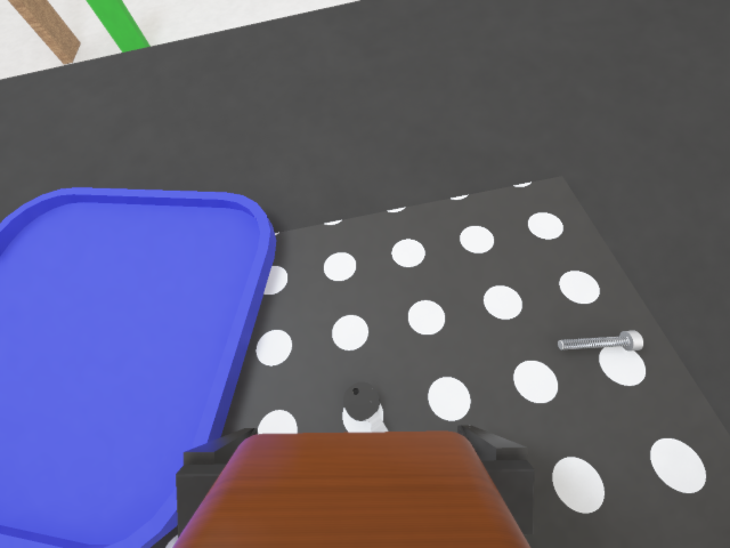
Q1. farther from camera: the key at 364,405 than point 201,284?
A: Yes
B: No
A1. B

Q2. For this image, is the camera closer to the tray at 119,354 or not, when compared with the bolt at 606,341?
A: No
B: Yes
A2. A

Q3. Is point 489,13 more remote from the camera than point 589,357?
A: Yes
B: No
A3. A

Q4. farther from camera: point 653,109 or point 40,396?
A: point 40,396
B: point 653,109
A4. B

Q5. Which object has the greater depth, point 270,63 or point 313,280?
A: point 313,280
B: point 270,63
A5. B

